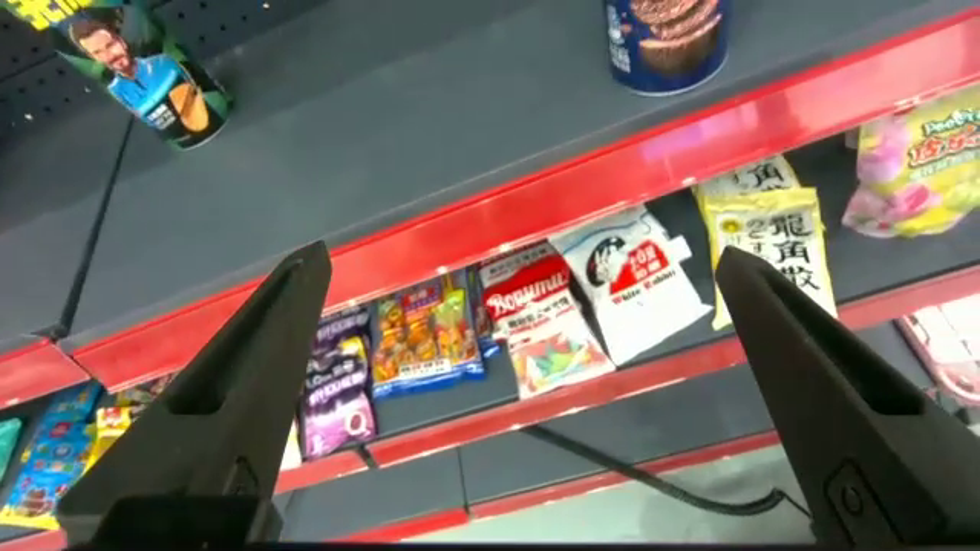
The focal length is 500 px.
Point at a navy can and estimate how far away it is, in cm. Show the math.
Position in the image: (668, 32)
Endpoints: (610, 47), (726, 47)
Apparent size = 726 - 610 = 116 px
True size ≈ 5.9 cm
Distance from the camera = focal length × true size / apparent size = 500 × 5.9 / 116 = 25.4 cm
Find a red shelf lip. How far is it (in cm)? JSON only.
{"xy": [790, 112], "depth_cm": 26.4}
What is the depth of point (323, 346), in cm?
77.1
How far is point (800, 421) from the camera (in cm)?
9.4
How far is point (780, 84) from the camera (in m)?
0.260
